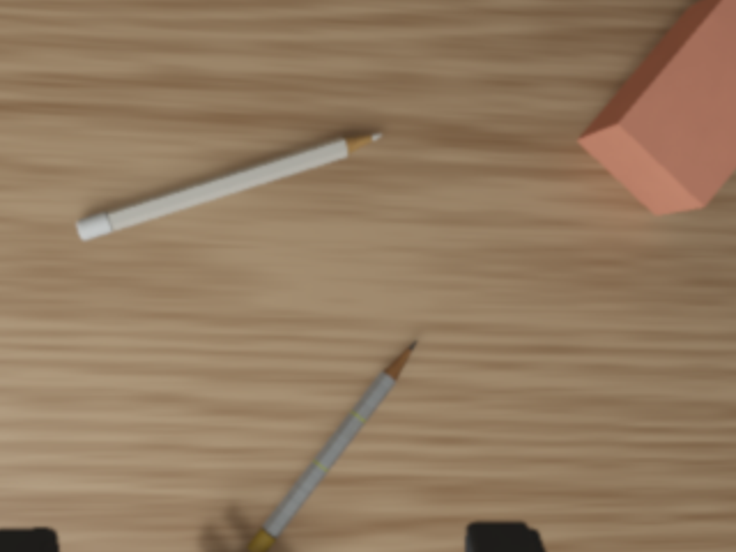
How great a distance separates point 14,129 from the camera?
407 mm

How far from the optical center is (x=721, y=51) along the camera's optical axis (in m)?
0.421

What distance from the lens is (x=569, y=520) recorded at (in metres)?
0.448

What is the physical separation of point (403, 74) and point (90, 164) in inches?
5.44

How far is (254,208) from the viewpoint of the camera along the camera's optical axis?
0.425 meters

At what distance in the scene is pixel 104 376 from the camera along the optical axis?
41.1 cm

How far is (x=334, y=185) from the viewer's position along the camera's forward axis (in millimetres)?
431

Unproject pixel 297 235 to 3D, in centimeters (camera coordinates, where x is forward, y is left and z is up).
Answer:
(42.8, 3.0, 1.7)

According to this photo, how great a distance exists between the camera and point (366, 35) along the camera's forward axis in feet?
1.430

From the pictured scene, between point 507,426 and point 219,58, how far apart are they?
202 mm

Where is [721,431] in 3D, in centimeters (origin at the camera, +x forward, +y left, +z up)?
(46.3, -16.3, -7.2)

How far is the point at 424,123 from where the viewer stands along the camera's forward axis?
44.0cm
